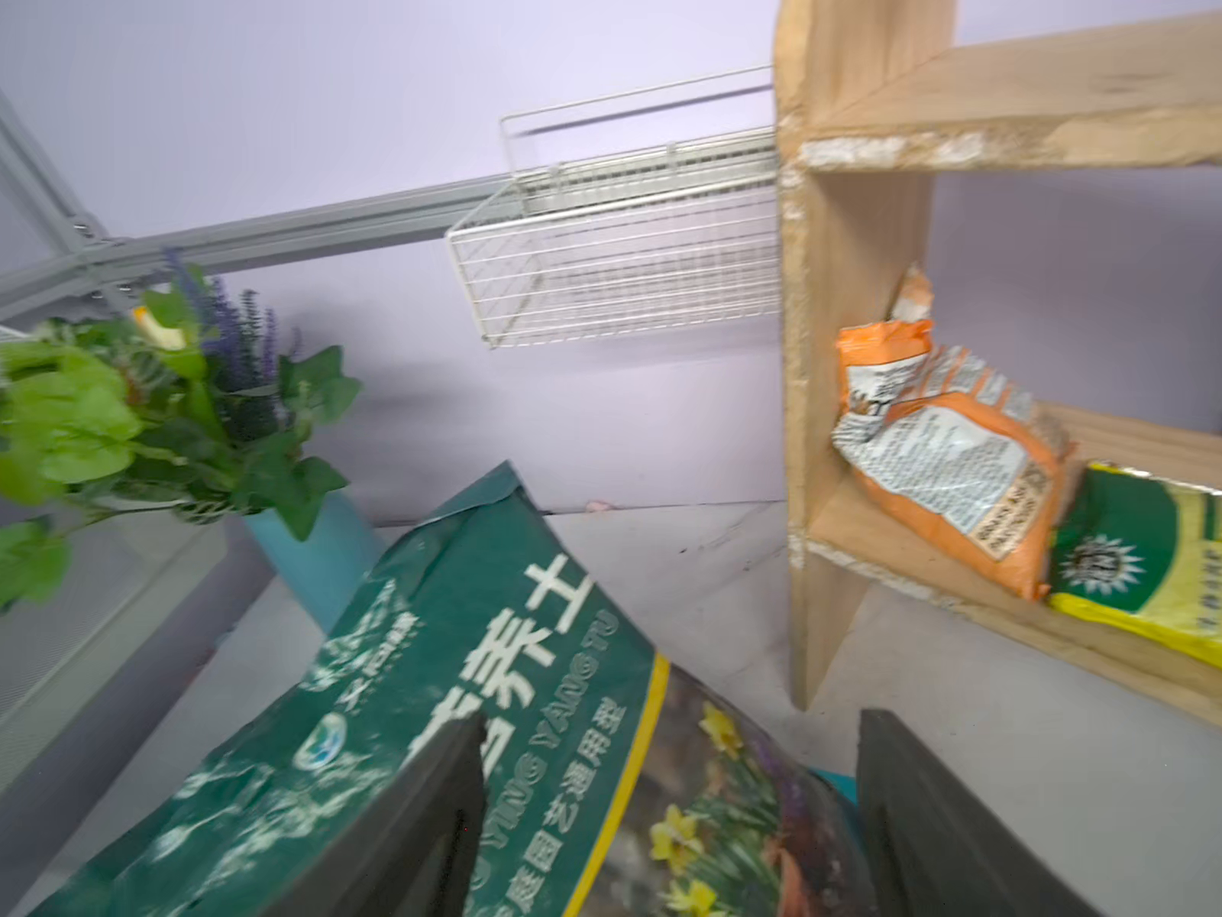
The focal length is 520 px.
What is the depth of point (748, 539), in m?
0.617
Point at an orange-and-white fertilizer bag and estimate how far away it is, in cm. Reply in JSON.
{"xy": [955, 450], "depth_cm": 29.1}
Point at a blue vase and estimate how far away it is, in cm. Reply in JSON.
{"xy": [323, 565], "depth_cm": 48.5}
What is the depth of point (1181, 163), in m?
0.143
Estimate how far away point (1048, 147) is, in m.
0.157
